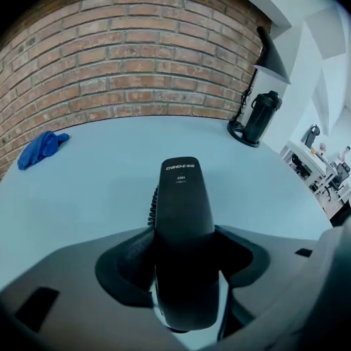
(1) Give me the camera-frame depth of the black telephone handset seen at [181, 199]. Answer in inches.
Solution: 3.8 inches.
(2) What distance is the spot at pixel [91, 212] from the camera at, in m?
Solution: 0.151 meters.
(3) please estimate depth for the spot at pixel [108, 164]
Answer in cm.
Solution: 22.2 centimeters.
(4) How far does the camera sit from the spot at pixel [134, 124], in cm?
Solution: 35.9 centimeters.
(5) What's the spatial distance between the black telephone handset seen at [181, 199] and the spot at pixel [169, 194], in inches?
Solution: 0.5 inches.
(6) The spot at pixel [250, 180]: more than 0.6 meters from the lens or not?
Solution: No.
